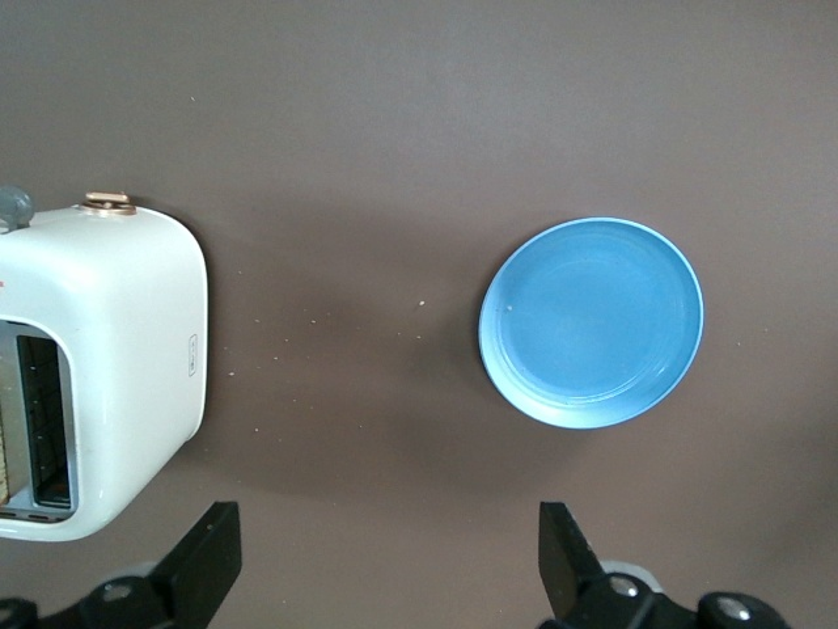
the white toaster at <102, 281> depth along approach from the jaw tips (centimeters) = 15.8
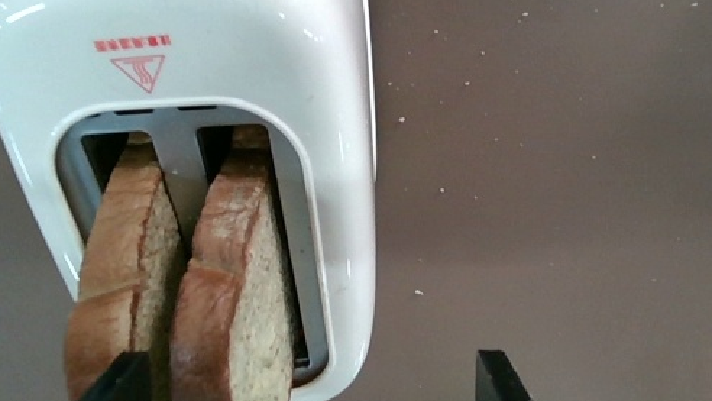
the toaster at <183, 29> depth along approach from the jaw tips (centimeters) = 1.4
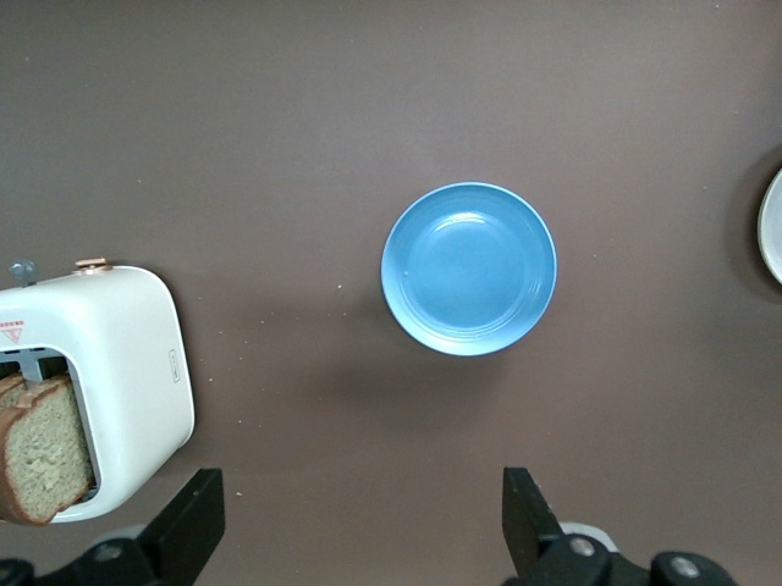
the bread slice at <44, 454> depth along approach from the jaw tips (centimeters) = 21.8
